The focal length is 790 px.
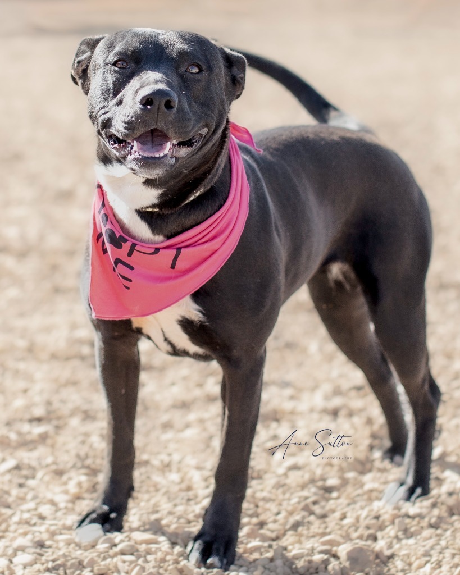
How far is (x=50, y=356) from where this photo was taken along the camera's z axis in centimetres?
515

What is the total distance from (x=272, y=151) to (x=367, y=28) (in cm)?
1989

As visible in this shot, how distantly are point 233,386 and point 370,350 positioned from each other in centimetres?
120

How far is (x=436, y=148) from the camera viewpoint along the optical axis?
33.6 feet

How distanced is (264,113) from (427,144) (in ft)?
9.05

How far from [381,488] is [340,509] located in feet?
1.07

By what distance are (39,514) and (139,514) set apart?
0.44m

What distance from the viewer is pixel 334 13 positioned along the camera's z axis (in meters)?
25.3

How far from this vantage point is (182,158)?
9.02 feet

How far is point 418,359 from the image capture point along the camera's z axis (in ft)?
12.2

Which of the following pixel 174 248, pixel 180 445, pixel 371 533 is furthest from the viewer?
pixel 180 445

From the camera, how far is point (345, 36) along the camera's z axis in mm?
20312

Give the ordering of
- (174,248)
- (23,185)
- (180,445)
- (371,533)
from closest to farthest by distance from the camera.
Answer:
(174,248)
(371,533)
(180,445)
(23,185)

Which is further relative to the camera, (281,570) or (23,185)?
(23,185)

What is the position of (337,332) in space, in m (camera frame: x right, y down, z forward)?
(0.54, 0.23, 4.01)

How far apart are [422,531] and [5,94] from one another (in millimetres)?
11663

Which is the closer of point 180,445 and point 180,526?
point 180,526

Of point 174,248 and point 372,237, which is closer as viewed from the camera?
point 174,248

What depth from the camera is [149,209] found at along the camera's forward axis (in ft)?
9.64

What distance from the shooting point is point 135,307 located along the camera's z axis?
2.96 metres

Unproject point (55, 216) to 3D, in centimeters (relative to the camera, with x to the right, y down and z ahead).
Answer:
(-168, -69, 766)

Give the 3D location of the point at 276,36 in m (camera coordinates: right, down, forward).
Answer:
(1.16, -6.22, 19.66)

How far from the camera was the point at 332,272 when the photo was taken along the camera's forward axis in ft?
12.5
